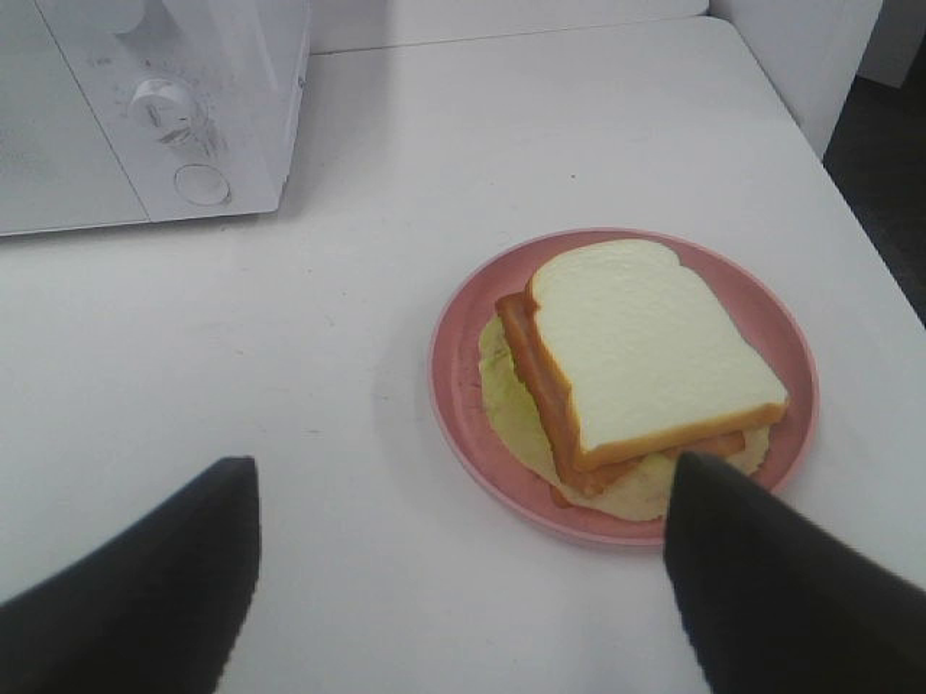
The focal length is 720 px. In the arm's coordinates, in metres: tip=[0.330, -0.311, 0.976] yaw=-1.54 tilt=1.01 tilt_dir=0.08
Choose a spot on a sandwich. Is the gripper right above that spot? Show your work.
Sandwich: pixel (637, 367)
Going straight down, the gripper lands: below the picture
Gap right in the picture ≈ 0.081 m
Gap up in the picture ≈ 0.155 m
Picture right, in the arm's axes = (cos(yaw), sin(yaw)) = (cos(-1.54), sin(-1.54)) = (0.031, -1.000)
Picture up, in the arm's axes = (-sin(yaw), cos(yaw)) = (1.000, 0.031)
Move = gap right × picture right + gap up × picture up = 0.081 × (0.031, -1.000) + 0.155 × (1.000, 0.031) = (0.158, -0.076) m
Target = tip + move = (0.330, -0.311) + (0.158, -0.076) = (0.488, -0.387) m
Length of the move = √(0.158² + (-0.076)²) = 0.175 m
Lined up (within 0.02 m)? 0.175 ≥ 0.02, so no
